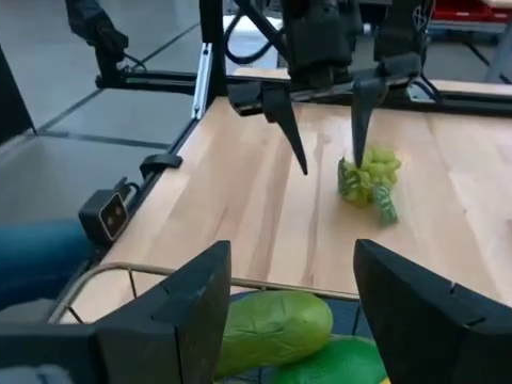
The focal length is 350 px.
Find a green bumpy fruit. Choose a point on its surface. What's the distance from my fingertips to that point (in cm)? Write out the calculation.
Where the fingertips would meet: pixel (292, 252), depth ≈ 10.9 cm
Green bumpy fruit: pixel (280, 321), depth ≈ 17.0 cm
Forward = object depth - fingertip depth = 17.0 - 10.9 = 6.1 cm
Right of the fingertips ≈ 0.0 cm
Down from the fingertips ≈ 4.5 cm
Straight-line distance = √(forward² + right² + down²) = √(6.1² + 0.0² + 4.5²) = 7.6 cm
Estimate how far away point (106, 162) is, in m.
2.008
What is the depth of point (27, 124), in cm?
224.8
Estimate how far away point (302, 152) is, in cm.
34.7
